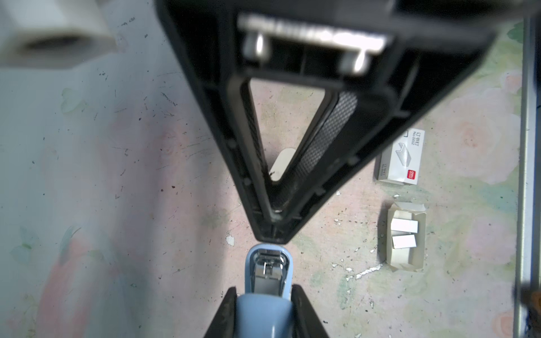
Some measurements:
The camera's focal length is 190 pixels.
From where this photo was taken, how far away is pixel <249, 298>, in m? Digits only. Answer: 0.077
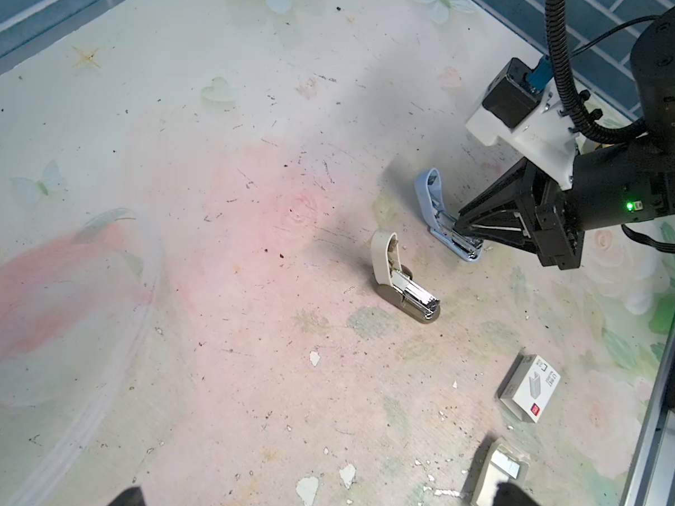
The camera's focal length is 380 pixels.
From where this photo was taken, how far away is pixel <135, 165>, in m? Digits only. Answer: 0.364
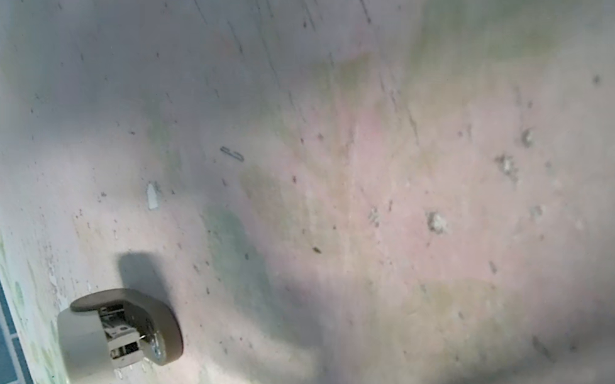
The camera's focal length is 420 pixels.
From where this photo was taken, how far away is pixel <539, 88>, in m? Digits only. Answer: 0.066
